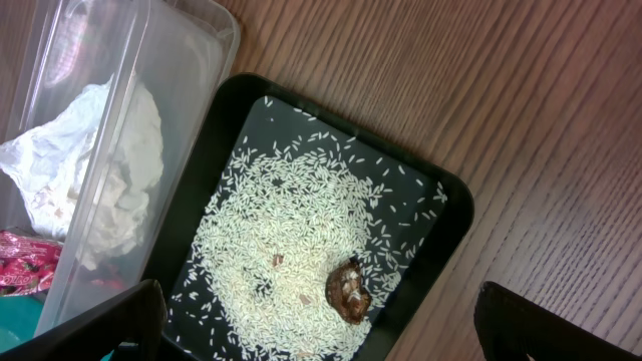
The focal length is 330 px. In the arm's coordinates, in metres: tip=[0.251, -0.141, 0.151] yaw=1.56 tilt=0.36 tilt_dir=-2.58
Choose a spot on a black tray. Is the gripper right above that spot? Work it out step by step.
Black tray: pixel (242, 93)
Spot straight below the gripper: (360, 199)
Offset right in the image ≈ -0.088 m
Offset up in the image ≈ 0.078 m
Image right, in the arm's axes = (cos(yaw), sin(yaw)) = (cos(1.56), sin(1.56)) = (0.011, 1.000)
Image up, in the arm's axes = (-sin(yaw), cos(yaw)) = (-1.000, 0.011)
Move = offset right × image right + offset up × image up = -0.088 × (0.011, 1.000) + 0.078 × (-1.000, 0.011) = (-0.079, -0.087) m
New position = tip + move = (0.251, -0.141) + (-0.079, -0.087) = (0.172, -0.228) m
Length of the move = √((-0.079)² + (-0.087)²) = 0.118 m
Lined up (within 0.02 m)? 0.118 ≥ 0.02, so no
